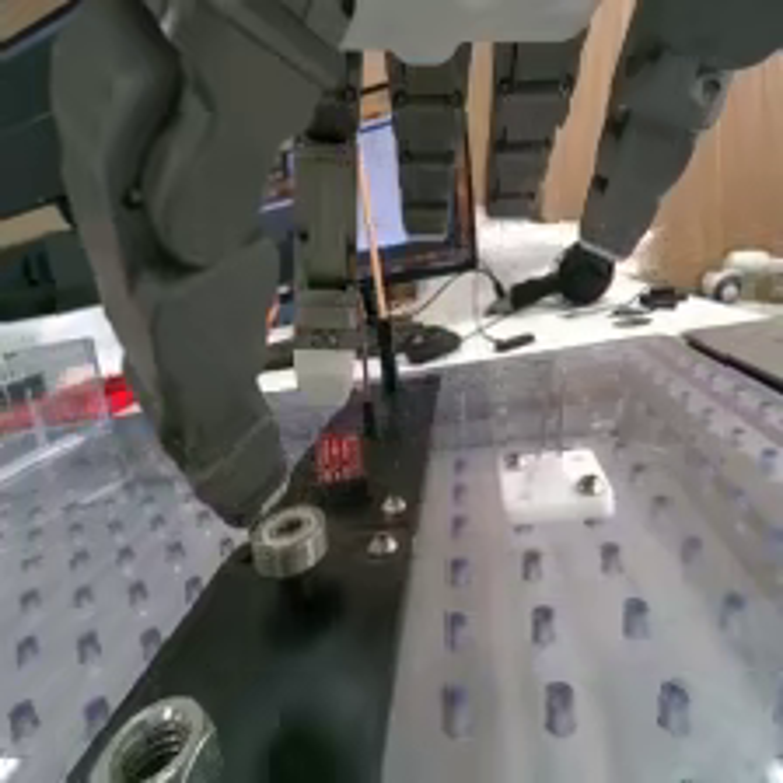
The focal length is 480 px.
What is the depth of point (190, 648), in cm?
13.4
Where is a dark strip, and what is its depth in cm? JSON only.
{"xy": [368, 613], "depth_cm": 13.6}
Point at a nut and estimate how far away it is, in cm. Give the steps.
Location: (159, 746)
Endpoints: (110, 739), (218, 739)
Apparent size = 218 − 110 = 108 px
Real size ≈ 2.0 cm
Depth = focal length × real size ÷ apparent size = 480 × 2.0 ÷ 108 = 8.9 cm
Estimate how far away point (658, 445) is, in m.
0.212
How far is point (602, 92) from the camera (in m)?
2.148
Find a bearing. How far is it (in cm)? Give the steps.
Location: (295, 561)
Endpoints: (251, 555), (327, 530)
Apparent size = √((327 − 251)² + (555 − 530)²) = 80 px
Real size ≈ 2.3 cm
Depth = focal length × real size ÷ apparent size = 480 × 2.3 ÷ 80 = 13.8 cm
